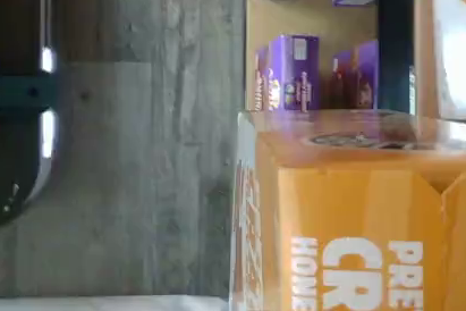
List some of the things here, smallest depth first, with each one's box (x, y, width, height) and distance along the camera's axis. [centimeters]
- purple snack box: [268, 35, 51, 76]; 81.2 cm
- purple snack box: [356, 41, 23, 68]; 86.6 cm
- purple snack box: [254, 47, 15, 64]; 94.6 cm

